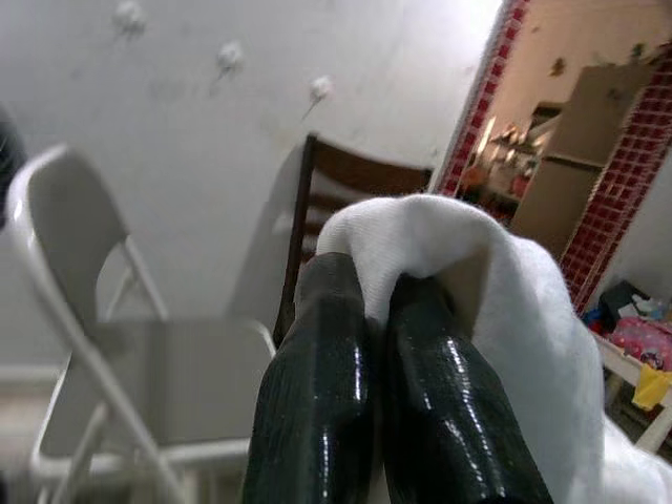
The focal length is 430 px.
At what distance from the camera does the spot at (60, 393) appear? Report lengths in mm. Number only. 693
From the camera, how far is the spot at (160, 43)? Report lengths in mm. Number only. 926
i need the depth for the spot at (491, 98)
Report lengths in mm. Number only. 1287
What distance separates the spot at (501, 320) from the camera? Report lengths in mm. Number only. 78
